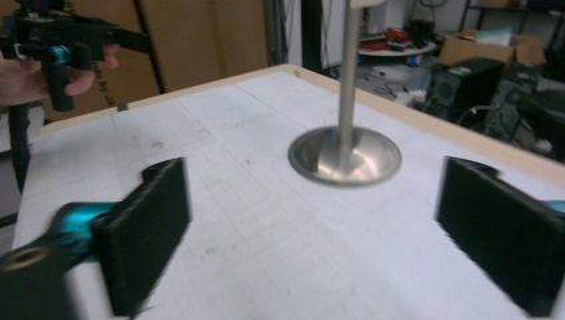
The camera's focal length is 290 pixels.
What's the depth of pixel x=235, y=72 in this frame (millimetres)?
Looks like 2033 mm.

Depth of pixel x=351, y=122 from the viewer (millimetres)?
Close to 360 mm.

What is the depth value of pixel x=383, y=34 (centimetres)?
The camera is 303 cm from pixel x=383, y=34.

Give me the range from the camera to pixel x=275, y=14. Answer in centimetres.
Depth: 192 cm.

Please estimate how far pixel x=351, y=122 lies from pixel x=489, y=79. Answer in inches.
Close to 66 in.

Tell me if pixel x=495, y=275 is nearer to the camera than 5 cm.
no

